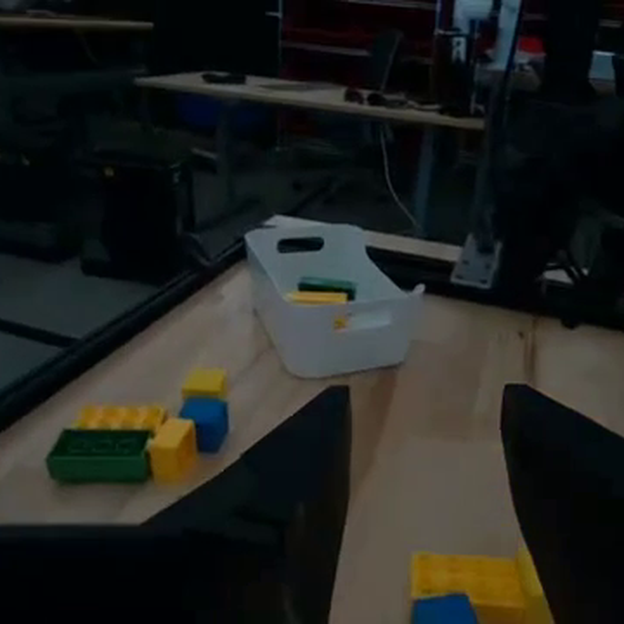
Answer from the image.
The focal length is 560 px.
If I poke the right side of the square yellow-orange brick near (482, 578), as seen in the image, does it move closer to the small orange block near (174, 441)?
(A) yes
(B) no
A
If the square yellow-orange brick near (482, 578) and the small orange block near (174, 441) swapped places, would the square yellow-orange brick near (482, 578) end up farther right in the picture?
(A) no
(B) yes
A
If the photo were read like a map with north at the top, which of the square yellow-orange brick near (482, 578) or the small orange block near (174, 441) would be further north?
(A) the small orange block
(B) the square yellow-orange brick
A
